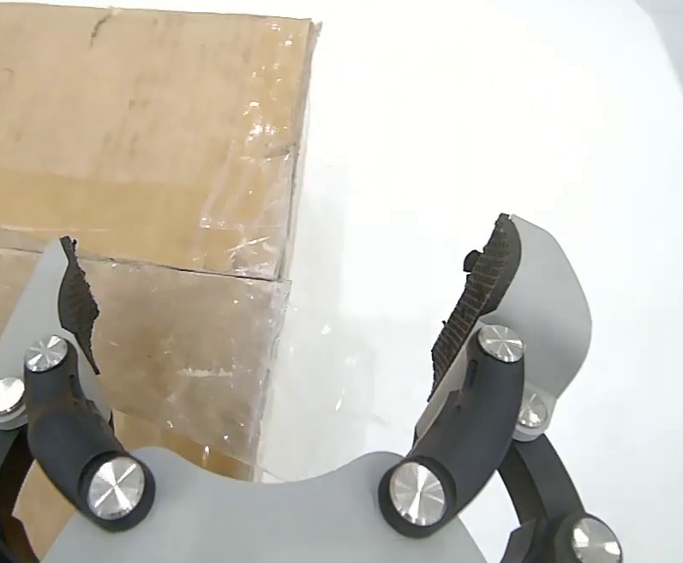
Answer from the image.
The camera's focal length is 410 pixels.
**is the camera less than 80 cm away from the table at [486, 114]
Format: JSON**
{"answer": true}

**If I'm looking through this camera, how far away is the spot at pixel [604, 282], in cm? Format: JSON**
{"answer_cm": 32.6}

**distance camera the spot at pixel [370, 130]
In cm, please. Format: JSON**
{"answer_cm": 33.7}

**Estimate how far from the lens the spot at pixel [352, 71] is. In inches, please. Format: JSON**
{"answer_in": 13.7}

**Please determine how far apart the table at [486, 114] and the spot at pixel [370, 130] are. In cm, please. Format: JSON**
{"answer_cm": 10.3}

